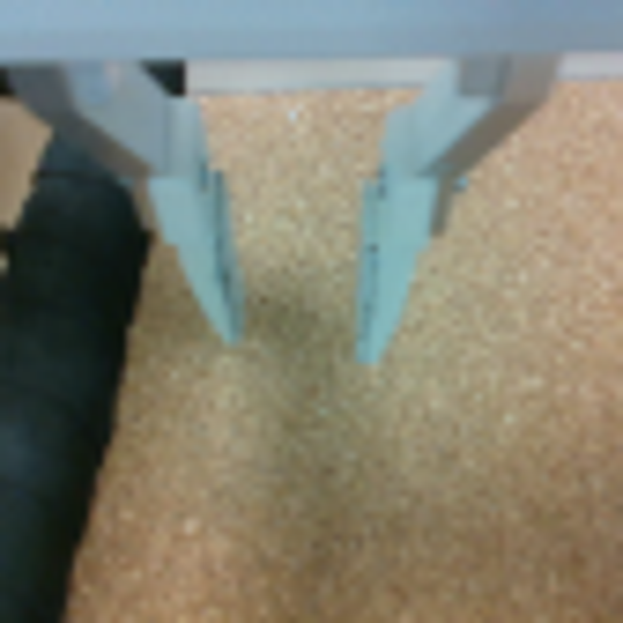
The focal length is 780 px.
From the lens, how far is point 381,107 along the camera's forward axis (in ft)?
1.412

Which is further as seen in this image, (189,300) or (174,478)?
(189,300)

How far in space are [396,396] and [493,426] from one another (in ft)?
0.133

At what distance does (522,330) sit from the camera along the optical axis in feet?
1.110

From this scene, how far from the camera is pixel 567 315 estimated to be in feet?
1.119

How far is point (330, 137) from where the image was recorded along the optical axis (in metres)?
0.420

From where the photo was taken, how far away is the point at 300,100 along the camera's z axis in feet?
1.442

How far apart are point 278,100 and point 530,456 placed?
246 mm

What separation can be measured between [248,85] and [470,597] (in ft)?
0.987

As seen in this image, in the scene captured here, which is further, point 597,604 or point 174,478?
point 174,478

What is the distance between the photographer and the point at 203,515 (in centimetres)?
30.0

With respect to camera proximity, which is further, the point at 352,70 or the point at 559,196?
the point at 352,70

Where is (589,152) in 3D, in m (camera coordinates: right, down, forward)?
(0.137, -0.081, 0.397)

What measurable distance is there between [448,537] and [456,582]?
0.016m

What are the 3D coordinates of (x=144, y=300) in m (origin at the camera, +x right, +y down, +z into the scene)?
(-0.081, -0.006, 0.365)

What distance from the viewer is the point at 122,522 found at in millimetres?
301

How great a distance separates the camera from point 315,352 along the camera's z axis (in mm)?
340

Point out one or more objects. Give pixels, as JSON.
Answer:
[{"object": "dark mass", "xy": [70, 374]}]
